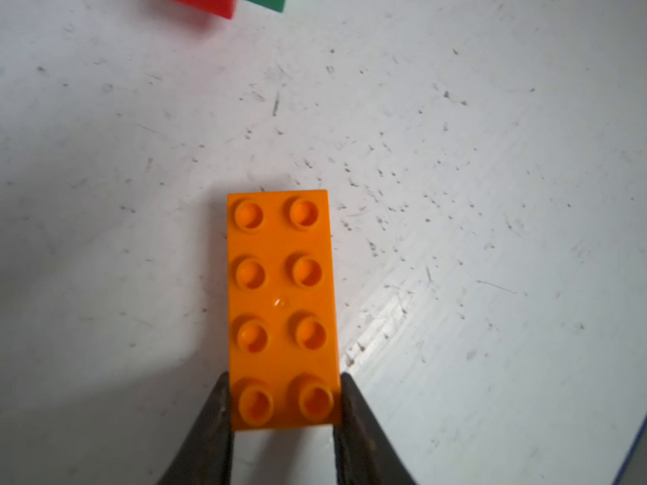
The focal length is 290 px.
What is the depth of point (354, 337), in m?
0.11
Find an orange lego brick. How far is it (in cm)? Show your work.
Position in the image: (284, 361)
Edge pixels: (228, 312), (334, 307)
Apparent size = sqrt((334 - 228)^2 + (312 - 307)^2) = 106 px
True size ≈ 3.1 cm
Distance from the camera = focal length * true size / apparent size = 290 * 3.1 / 106 = 8.5 cm
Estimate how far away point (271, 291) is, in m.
0.09
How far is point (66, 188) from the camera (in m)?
0.10
